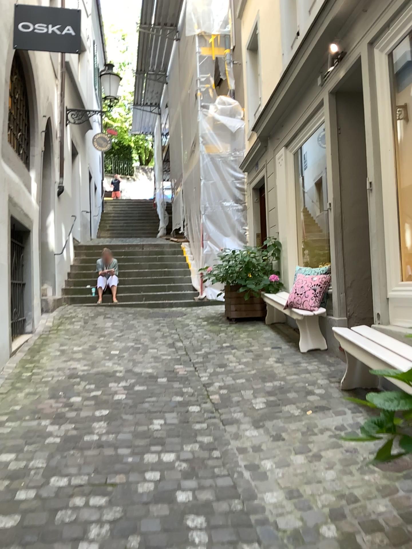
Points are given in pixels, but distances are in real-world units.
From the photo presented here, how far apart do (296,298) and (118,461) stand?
2.75m

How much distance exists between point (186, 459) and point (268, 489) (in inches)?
21.0

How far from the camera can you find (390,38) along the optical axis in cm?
335

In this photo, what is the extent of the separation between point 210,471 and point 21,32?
12.4 feet

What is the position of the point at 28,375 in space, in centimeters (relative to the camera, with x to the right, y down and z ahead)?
(-163, 94, 418)

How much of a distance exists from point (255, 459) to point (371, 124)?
2662mm

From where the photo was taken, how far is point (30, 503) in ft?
7.00

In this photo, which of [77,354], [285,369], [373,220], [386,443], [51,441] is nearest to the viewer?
[386,443]

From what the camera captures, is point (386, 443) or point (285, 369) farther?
point (285, 369)

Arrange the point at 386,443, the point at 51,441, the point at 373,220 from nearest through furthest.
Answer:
1. the point at 386,443
2. the point at 51,441
3. the point at 373,220

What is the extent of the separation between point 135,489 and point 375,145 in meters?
2.97

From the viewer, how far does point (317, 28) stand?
4.17 meters

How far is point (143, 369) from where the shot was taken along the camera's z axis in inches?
174

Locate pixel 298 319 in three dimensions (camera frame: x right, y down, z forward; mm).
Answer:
(959, 490, 4805)

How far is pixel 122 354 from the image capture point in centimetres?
497

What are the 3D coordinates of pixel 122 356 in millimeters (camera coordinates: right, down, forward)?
(-900, 885, 4875)

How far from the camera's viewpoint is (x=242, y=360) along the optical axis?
4.61 meters

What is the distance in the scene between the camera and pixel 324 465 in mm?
2490

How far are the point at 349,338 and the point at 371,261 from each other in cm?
74

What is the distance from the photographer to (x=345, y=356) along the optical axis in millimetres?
3787

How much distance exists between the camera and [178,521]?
204 centimetres

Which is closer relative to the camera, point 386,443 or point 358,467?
point 386,443
